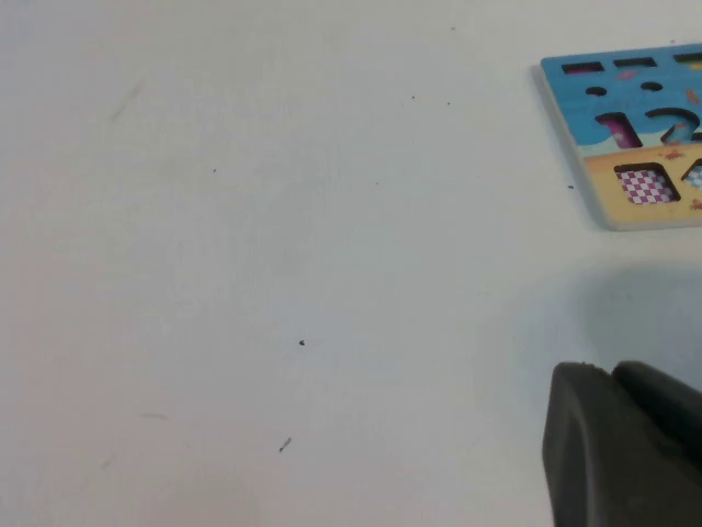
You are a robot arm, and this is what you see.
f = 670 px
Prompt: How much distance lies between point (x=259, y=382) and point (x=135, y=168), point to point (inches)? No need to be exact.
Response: 8

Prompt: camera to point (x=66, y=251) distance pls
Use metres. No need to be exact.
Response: 0.34

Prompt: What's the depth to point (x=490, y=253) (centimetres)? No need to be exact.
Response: 31

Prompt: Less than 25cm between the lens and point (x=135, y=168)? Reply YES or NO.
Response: NO.

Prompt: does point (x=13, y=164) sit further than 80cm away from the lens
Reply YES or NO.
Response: NO.

